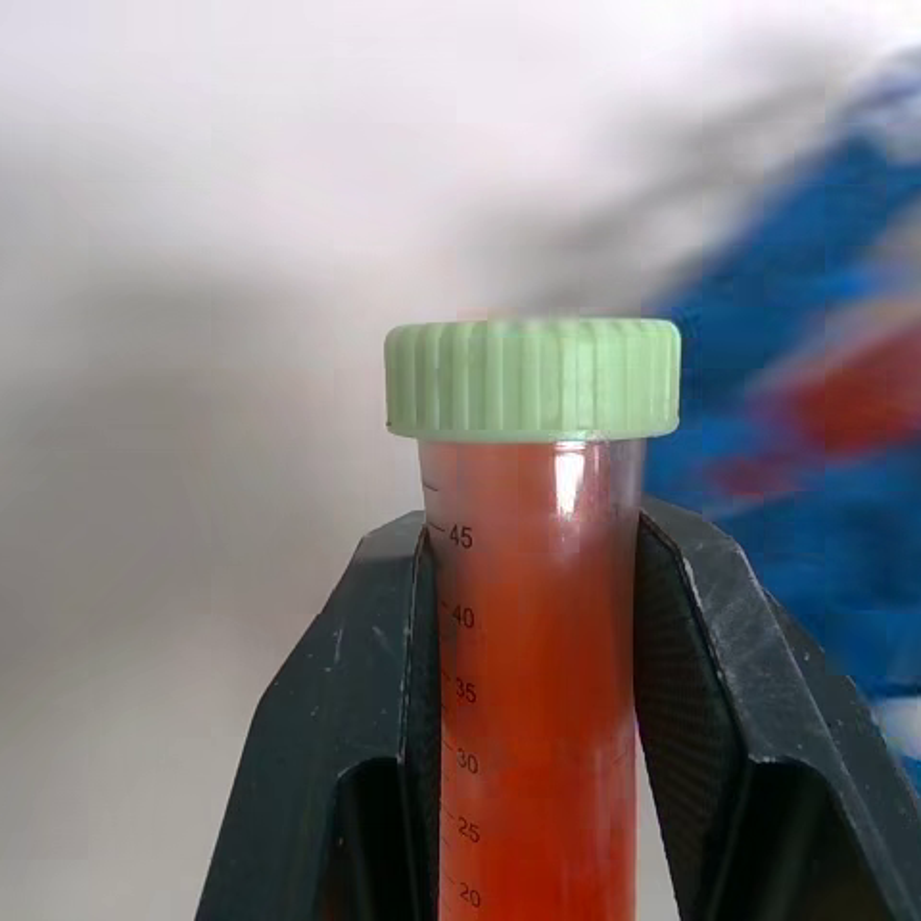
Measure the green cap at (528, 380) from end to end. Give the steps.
Actual span ≈ 3.2 cm
Edges: (386, 380), (678, 380)
Span in pixels = 678 - 386 = 292 px
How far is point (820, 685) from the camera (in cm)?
6.1
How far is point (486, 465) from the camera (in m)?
0.078
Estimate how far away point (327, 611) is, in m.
0.074
